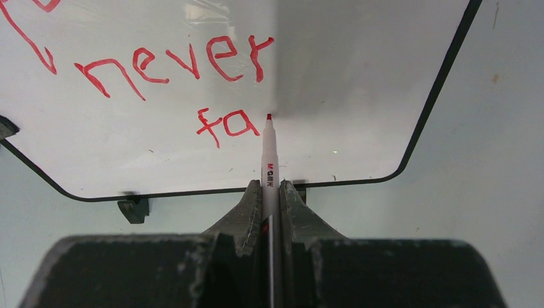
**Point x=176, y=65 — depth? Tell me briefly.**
Maybe 15.8 centimeters.

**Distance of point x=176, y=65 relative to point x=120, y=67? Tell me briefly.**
Roughly 3.2 centimeters.

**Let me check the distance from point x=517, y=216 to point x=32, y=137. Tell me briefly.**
Looks like 41.7 centimeters.

